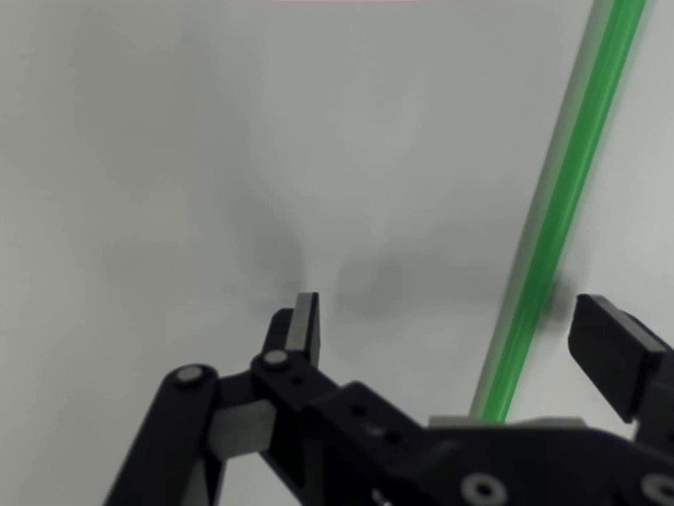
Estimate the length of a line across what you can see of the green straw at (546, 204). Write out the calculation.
Actual size ~ 1.4 cm
Edge pixels: (532, 200), (574, 213)
Apparent size = sqrt((574 - 532)**2 + (213 - 200)**2) = 44 px
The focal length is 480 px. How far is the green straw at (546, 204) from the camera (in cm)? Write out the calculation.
Distance = focal length * actual size / apparent size = 480 * 1.4 / 44 = 15.3 cm
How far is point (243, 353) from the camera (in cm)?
17.4
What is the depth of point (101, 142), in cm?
15.2
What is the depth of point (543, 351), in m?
0.170
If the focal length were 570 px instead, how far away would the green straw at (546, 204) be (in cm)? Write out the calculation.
Distance = focal length * actual size / apparent size = 570 * 1.4 / 44 = 18.1 cm
